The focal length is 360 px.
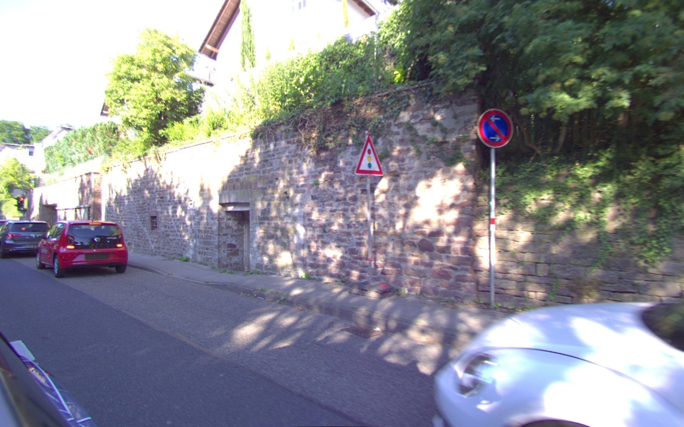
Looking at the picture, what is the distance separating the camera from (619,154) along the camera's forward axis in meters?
4.86

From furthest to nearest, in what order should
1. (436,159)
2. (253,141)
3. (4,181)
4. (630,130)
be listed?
(4,181), (253,141), (436,159), (630,130)

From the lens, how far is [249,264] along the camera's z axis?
37.8 feet

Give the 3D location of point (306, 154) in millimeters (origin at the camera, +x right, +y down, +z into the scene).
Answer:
(-711, -1318, 8339)

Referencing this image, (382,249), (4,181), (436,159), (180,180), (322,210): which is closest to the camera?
(436,159)

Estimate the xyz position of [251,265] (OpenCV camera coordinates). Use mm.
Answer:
(-2776, 1705, 11626)

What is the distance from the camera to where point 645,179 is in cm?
473

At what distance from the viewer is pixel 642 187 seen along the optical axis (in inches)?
185

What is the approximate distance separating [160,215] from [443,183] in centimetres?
1097

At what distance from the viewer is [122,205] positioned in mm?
15694

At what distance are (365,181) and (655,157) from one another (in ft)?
14.4

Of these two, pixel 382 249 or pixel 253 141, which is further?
pixel 253 141

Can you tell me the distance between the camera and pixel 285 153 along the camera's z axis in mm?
8828

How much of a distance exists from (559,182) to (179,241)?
1144cm

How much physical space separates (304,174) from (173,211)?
6.61 metres

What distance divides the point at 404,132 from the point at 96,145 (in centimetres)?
2261

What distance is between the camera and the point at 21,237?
13.5 metres

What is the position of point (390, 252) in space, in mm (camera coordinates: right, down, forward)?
(1046, 767, 6917)

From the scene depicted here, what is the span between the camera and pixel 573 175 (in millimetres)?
5335

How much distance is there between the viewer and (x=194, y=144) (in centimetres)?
1141

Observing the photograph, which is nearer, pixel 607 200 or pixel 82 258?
pixel 607 200

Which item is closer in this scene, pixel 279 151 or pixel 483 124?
pixel 483 124

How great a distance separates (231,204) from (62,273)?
446cm
